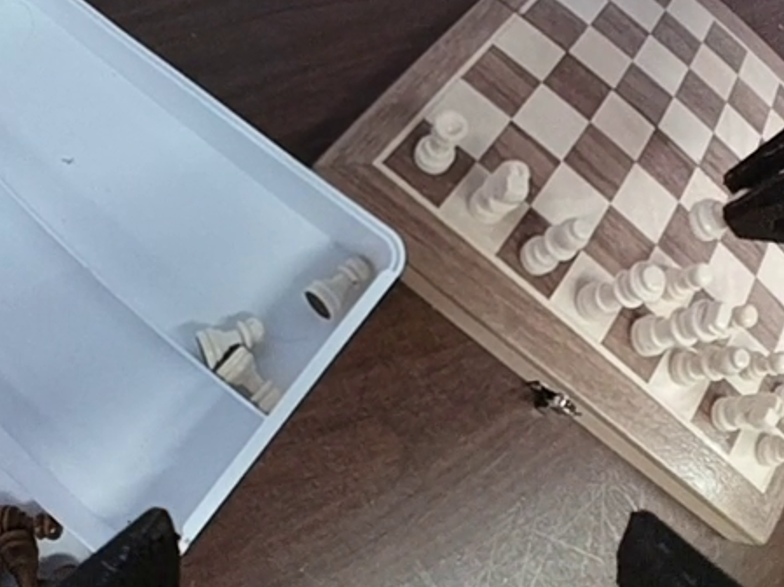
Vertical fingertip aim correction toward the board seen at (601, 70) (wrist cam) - Up.
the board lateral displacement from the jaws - Right: 4.1 in.
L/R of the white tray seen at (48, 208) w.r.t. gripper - Left.
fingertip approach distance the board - 9.3 in.
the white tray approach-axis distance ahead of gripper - 6.1 in.
